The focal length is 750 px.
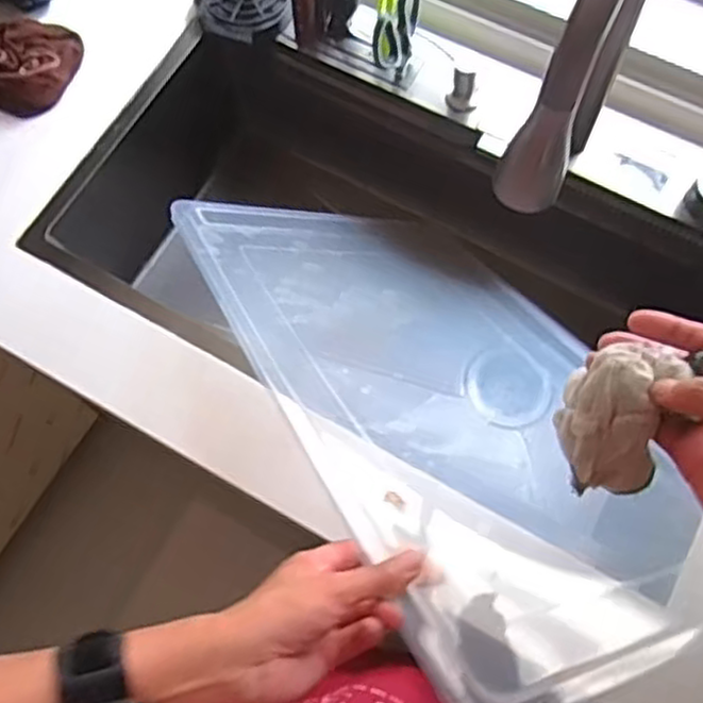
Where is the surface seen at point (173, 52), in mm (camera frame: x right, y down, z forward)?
(-216, -363, 906)

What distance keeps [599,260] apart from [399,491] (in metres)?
0.532

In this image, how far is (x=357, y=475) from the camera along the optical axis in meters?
0.582

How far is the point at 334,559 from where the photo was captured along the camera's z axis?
514 millimetres

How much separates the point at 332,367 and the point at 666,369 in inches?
13.08

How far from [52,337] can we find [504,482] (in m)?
0.484

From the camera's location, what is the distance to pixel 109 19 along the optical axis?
0.921m

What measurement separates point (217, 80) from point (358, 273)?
34.8cm

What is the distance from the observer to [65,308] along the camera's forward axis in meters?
0.796

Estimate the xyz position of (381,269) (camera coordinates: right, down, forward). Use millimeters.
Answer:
(36, -99, 907)

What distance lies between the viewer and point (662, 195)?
836mm

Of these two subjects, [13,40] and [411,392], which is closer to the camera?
[411,392]

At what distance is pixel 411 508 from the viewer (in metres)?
0.572

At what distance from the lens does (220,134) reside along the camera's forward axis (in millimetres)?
1048

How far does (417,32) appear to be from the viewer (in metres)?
0.843

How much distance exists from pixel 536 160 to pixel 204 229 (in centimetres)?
40.5

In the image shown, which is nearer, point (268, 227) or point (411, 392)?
point (411, 392)

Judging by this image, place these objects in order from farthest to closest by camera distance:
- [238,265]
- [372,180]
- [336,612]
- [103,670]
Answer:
[372,180] > [238,265] > [336,612] > [103,670]

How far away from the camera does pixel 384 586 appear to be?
48.1 centimetres

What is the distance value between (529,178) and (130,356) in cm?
42.9

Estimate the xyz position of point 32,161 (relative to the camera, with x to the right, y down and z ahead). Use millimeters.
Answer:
(-367, -219, 858)

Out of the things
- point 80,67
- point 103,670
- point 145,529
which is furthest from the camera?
point 145,529

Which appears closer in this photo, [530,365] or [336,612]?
[336,612]
